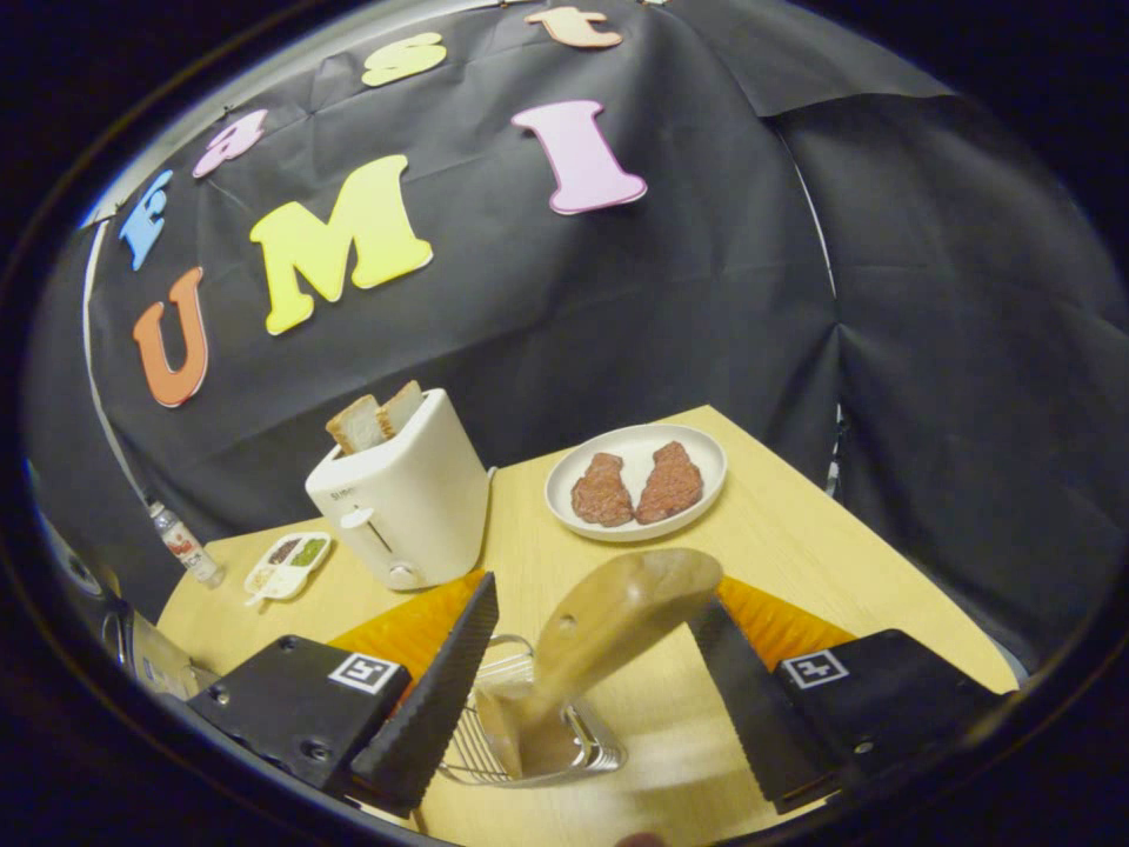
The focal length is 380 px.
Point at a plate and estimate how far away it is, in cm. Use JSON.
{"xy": [633, 442], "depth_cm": 46.7}
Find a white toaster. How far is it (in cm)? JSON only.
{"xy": [403, 492], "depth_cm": 28.0}
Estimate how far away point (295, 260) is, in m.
0.477
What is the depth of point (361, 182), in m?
0.455
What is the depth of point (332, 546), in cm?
43.4
